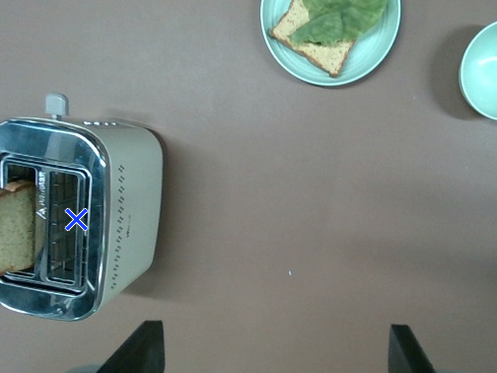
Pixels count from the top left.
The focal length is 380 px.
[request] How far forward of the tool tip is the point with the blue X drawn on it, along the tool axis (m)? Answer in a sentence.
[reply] I'd say 0.324 metres.
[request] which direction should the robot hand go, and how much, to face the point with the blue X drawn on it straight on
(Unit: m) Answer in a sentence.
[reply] You'd go 0.278 metres to the left and 0.010 metres up.
